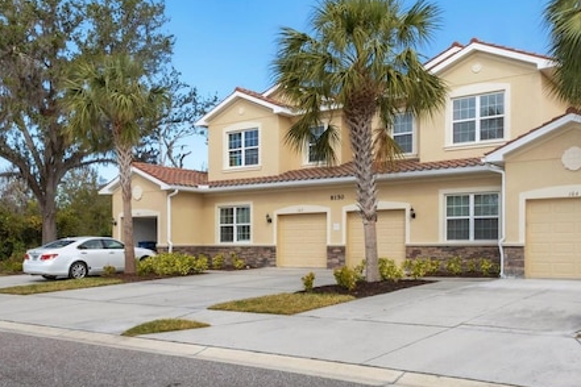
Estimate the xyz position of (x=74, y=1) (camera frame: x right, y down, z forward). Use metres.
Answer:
(-10.60, -9.41, 30.54)

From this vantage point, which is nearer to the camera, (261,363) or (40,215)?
(261,363)

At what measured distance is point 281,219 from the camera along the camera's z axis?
22783 millimetres

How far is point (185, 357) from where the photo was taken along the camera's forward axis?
816 cm

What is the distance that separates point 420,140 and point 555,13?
7834mm

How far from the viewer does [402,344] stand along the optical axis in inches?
326

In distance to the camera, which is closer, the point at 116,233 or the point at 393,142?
the point at 393,142

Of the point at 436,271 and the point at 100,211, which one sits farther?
the point at 100,211

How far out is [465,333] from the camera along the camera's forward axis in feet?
29.0

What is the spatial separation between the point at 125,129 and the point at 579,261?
1344 cm

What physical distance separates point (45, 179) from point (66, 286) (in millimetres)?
16314

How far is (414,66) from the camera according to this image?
13887 mm

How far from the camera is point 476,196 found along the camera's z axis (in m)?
18.4

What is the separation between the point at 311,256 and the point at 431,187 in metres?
5.24

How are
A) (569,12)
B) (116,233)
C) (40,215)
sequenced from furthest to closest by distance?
(40,215)
(116,233)
(569,12)

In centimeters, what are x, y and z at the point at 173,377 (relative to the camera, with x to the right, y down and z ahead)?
(-131, 206, 692)

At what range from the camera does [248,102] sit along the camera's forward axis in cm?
2389

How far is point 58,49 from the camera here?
97.5 ft

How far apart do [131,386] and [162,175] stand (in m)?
18.4

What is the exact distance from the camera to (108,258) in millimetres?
20385

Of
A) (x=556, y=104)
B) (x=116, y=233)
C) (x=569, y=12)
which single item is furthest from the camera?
(x=116, y=233)

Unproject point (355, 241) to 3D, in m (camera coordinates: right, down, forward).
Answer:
(2.20, 1.63, 20.93)

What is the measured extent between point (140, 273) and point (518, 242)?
11.4m
